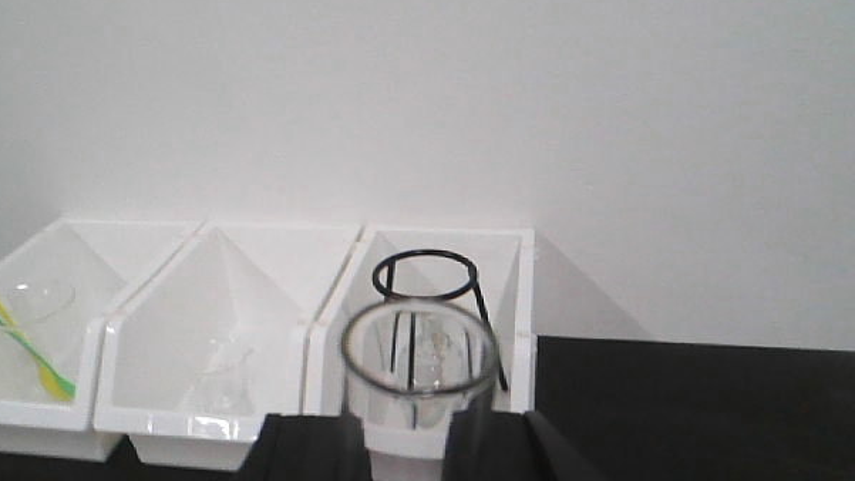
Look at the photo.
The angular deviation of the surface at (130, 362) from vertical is 6°.
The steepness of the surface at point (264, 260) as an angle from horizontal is 85°.
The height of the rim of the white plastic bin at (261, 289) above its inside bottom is 0.11 meters.
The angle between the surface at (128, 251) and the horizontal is 82°.
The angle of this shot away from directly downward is 64°.
